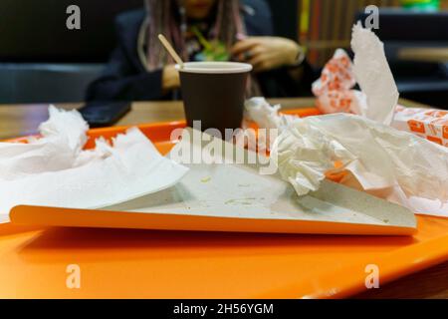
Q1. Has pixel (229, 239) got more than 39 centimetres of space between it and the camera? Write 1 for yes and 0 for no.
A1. 1

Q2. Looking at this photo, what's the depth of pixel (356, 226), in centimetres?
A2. 59.6 centimetres

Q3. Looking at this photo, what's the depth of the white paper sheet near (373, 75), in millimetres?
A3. 722 millimetres

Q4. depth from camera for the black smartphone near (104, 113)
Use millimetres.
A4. 973 millimetres

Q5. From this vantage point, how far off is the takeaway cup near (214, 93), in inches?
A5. 31.1 inches

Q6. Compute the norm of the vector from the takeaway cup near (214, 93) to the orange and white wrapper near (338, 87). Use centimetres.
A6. 19.9 centimetres

